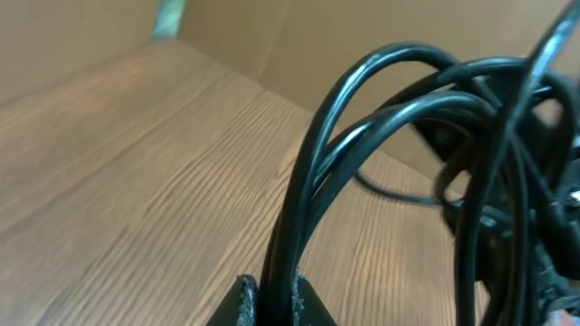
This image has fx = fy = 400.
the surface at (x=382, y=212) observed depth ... 71.0 centimetres
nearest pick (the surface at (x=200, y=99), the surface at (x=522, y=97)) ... the surface at (x=522, y=97)
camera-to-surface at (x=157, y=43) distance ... 83.3 centimetres
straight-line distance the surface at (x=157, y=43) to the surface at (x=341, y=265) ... 59.9 centimetres
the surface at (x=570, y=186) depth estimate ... 19.0 centimetres
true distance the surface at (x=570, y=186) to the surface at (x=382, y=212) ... 52.7 centimetres
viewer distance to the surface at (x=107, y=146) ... 55.9 centimetres
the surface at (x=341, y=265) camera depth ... 57.4 centimetres
